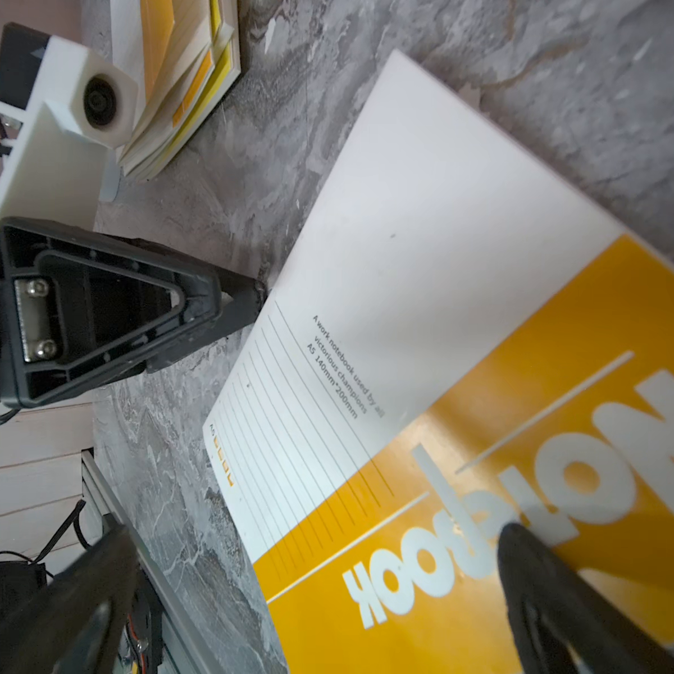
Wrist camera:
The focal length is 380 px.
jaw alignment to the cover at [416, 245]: Right 3cm, up 6cm.
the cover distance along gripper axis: 5cm.
